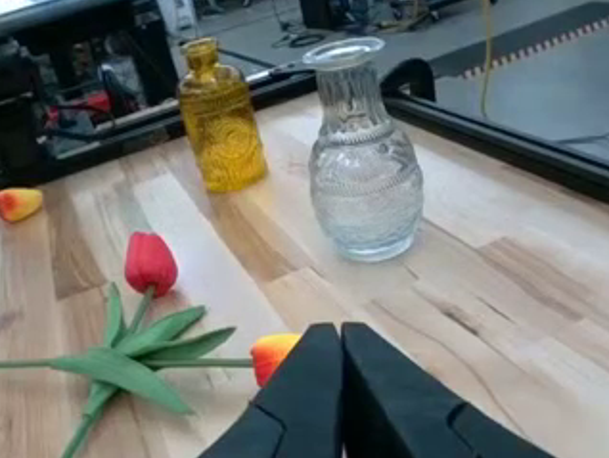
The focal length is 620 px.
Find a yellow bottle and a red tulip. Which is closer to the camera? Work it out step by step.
Yellow bottle: pixel (215, 92), depth ≈ 52.5 cm
Red tulip: pixel (150, 271), depth ≈ 40.7 cm
Compare the depths: 40.7 < 52.5
Answer: red tulip
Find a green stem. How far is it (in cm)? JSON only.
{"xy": [45, 361], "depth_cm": 36.6}
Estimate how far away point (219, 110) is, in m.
0.531
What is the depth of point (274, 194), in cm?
53.3
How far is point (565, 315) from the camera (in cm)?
32.2
